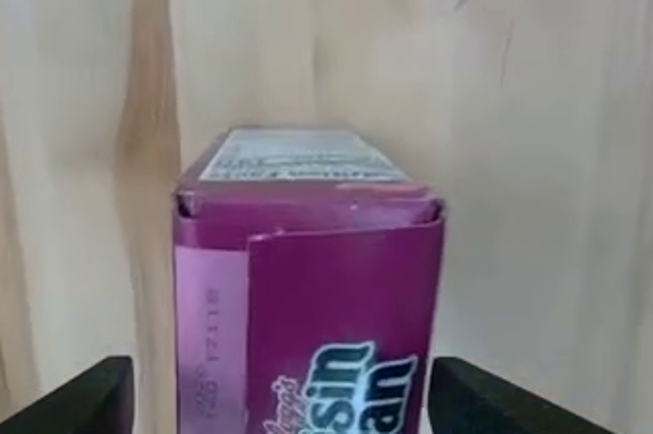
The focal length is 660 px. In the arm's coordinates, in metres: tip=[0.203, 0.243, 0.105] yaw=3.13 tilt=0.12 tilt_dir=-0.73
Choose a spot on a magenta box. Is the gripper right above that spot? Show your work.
Magenta box: at (307, 382)
Spot straight below the gripper: (291, 390)
Offset right in the image ≈ 0.002 m
Offset up in the image ≈ 0.006 m
Image right, in the arm's axes = (cos(yaw), sin(yaw)) = (cos(3.13), sin(3.13)) = (-1.000, 0.012)
Image up, in the arm's axes = (-sin(yaw), cos(yaw)) = (-0.012, -1.000)
Move = offset right * image right + offset up * image up = 0.002 * (-1.000, 0.012) + 0.006 * (-0.012, -1.000) = (-0.002, -0.006) m
Target = tip + move = (0.203, 0.243) + (-0.002, -0.006) = (0.201, 0.237) m
Distance to move = sqrt((-0.002)^2 + (-0.006)^2) = 0.006 m
Lined up (within 0.02 m)? 0.006 < 0.02, so yes
